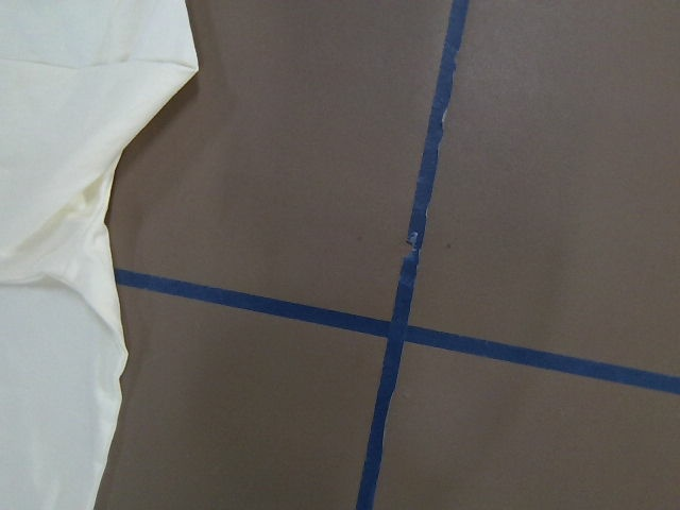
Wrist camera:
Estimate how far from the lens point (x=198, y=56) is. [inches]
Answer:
12.8 inches.
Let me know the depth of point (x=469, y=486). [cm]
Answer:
29.5 centimetres.
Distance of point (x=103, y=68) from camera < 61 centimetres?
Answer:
Yep.
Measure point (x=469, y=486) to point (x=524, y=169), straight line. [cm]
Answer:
19.5 centimetres.
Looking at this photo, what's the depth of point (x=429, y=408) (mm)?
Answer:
299 millimetres.
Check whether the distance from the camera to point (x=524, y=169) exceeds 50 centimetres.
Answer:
Nope.
